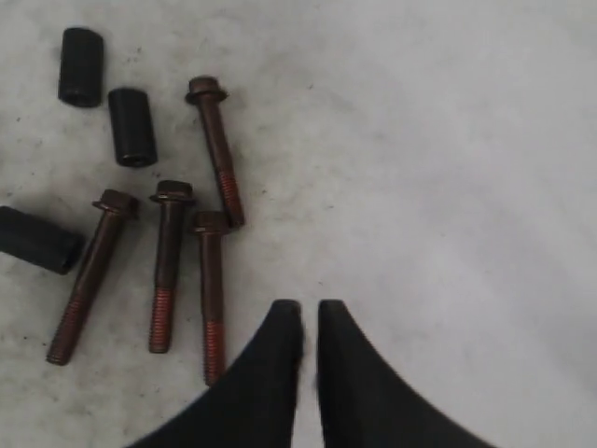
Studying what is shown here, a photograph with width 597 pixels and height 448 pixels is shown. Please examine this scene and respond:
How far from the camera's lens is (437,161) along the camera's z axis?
0.253 metres

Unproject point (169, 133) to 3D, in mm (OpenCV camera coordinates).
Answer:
(-63, -34, 224)

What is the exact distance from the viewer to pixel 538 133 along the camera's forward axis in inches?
10.76

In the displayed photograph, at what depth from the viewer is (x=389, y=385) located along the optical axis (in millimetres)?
78

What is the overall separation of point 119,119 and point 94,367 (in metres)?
0.106

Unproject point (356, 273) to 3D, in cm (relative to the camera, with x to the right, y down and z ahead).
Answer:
(2.8, 3.5, 22.7)

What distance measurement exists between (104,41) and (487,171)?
0.212 meters

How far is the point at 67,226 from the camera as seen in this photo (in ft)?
0.666

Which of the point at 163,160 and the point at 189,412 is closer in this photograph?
the point at 189,412

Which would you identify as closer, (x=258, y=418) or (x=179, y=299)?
(x=258, y=418)

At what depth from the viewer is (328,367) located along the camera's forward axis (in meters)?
0.108

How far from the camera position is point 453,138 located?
0.851 ft

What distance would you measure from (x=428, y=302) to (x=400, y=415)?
17.2cm

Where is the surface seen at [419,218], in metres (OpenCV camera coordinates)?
(0.063, 0.008, 0.243)

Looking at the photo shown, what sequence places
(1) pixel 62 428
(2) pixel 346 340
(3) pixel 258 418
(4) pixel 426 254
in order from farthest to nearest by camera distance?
(4) pixel 426 254 > (1) pixel 62 428 > (2) pixel 346 340 > (3) pixel 258 418

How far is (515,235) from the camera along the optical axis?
253mm

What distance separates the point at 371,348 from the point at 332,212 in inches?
5.64

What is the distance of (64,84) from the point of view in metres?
0.204

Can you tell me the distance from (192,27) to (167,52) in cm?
2.0

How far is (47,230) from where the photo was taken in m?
0.189

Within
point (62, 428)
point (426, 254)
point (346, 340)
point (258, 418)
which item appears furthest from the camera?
point (426, 254)

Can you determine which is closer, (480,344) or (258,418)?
(258,418)

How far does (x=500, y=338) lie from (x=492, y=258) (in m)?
0.041
